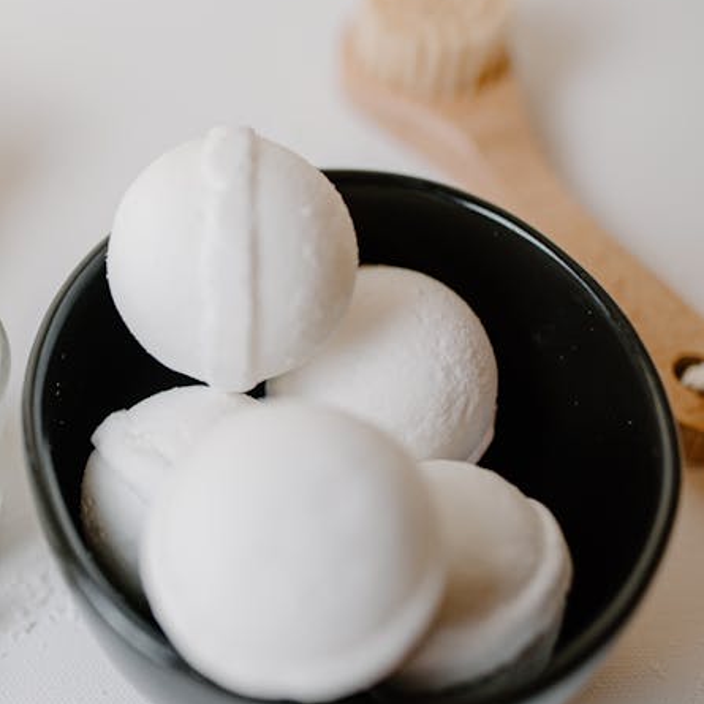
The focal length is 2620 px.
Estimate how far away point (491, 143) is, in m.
0.74
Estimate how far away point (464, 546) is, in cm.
55.9
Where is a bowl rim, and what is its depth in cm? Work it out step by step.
Position in the image: (363, 701)
Endpoints: (37, 499), (677, 503)
Size in the image = sqrt((677 - 37)^2 + (503 - 499)^2) = 640 px
Real size ≈ 13.4 cm
Distance from the camera = focal length * real size / size in the image = 2620 * 13.4 / 640 = 54.9 cm
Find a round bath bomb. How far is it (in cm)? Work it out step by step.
Position in the image: (291, 556)
Endpoints: (280, 402), (306, 701)
Size in the image = sqrt((306 - 280)^2 + (701 - 402)^2) = 300 px
Real size ≈ 6.1 cm
Distance from the camera = focal length * real size / size in the image = 2620 * 6.1 / 300 = 53.3 cm
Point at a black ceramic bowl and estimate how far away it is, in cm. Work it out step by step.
Position in the image: (535, 445)
Endpoints: (49, 541), (669, 418)
Size in the image = sqrt((669 - 49)^2 + (541 - 418)^2) = 632 px
Real size ≈ 14.4 cm
Distance from the camera = focal length * real size / size in the image = 2620 * 14.4 / 632 = 59.7 cm
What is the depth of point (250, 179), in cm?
57.7
